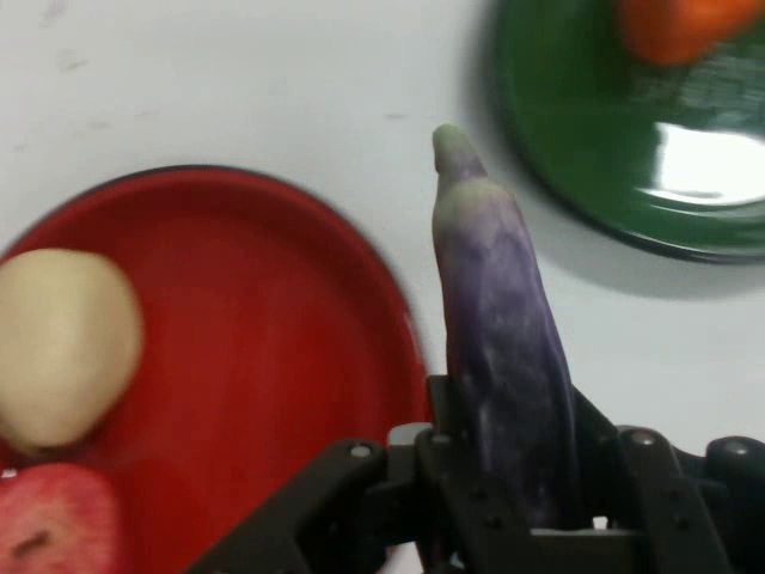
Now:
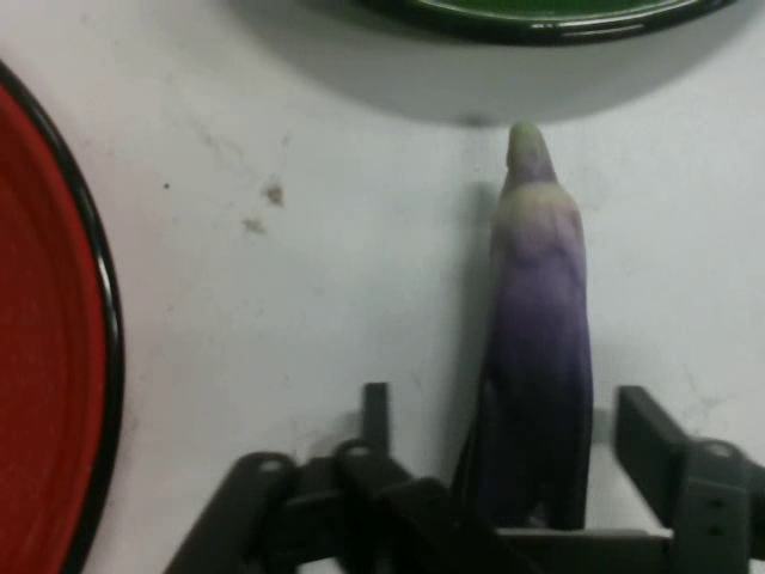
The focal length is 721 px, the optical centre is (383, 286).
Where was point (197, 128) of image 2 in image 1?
hidden
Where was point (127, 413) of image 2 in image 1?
hidden
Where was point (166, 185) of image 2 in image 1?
hidden
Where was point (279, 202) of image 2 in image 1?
hidden
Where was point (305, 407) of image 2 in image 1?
hidden
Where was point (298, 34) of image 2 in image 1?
[550, 221]
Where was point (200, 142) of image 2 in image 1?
hidden
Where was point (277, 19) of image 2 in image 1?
[537, 211]
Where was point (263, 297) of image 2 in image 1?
hidden
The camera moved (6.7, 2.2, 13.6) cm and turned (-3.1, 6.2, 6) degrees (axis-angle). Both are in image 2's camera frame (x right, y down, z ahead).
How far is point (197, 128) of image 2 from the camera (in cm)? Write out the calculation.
In image 1: hidden, so can't triangulate
Estimated depth ≈ 22.9 cm
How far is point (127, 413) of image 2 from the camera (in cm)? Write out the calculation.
In image 1: hidden, so can't triangulate
Estimated depth ≈ 21.5 cm
